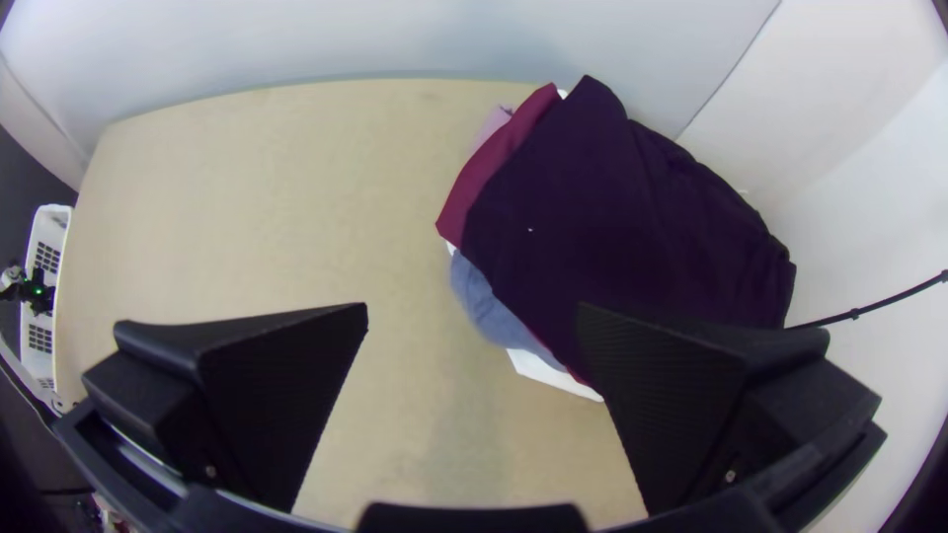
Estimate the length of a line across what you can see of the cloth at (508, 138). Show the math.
Actual span ~ 17.0 cm
Opposite edges: (441, 234), (545, 86)
Span in pixels = sqrt((545 - 441)**2 + (234 - 86)**2) = 181 px
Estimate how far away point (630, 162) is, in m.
0.233
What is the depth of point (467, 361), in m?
0.350
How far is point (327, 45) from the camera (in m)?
0.465
